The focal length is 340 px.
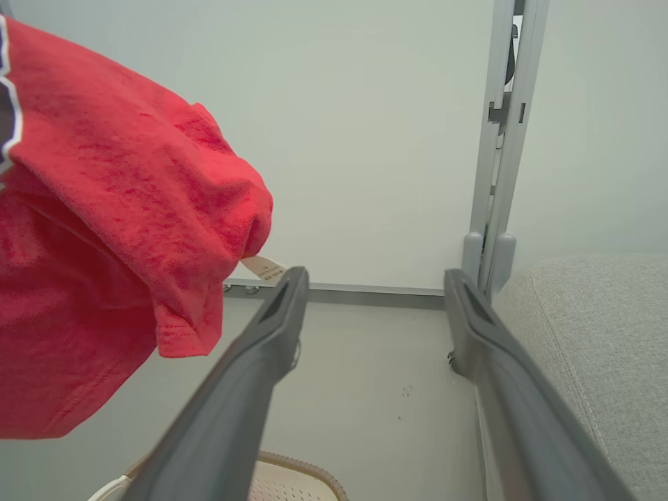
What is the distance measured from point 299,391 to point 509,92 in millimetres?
700

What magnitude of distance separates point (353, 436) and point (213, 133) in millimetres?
563

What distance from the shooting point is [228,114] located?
0.725 metres

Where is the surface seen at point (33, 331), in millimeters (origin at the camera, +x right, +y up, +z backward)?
(-160, -43, -189)

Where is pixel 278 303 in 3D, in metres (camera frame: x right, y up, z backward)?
(-0.015, -0.015, -0.096)

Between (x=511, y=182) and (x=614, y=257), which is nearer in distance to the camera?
(x=614, y=257)

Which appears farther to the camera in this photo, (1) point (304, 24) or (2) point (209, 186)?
(1) point (304, 24)

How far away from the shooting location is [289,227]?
82.4cm

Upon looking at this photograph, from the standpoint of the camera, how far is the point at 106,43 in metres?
0.706

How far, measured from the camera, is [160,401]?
71.9 centimetres

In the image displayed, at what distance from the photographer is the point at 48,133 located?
0.164 m

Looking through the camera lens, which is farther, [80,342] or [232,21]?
[232,21]

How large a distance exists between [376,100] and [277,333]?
64.5 cm

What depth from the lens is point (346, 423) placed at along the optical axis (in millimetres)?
625

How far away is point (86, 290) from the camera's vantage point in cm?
20.5

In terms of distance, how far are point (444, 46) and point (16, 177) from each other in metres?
0.626

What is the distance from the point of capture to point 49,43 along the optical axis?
0.551ft
